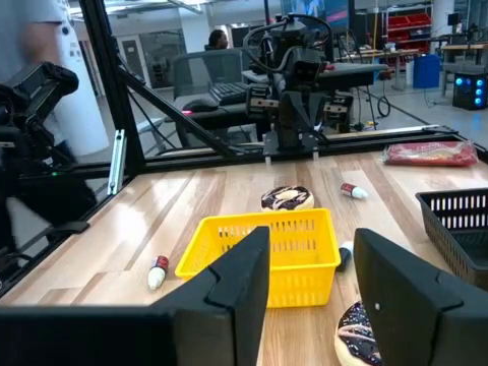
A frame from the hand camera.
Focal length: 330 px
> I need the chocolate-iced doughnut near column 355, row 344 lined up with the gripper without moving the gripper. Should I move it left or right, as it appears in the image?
Left.
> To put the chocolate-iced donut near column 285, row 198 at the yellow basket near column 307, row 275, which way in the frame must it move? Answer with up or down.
Down.
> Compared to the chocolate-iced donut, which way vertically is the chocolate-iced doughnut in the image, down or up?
Down.
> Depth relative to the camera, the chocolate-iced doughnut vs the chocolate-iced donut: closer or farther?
Closer.
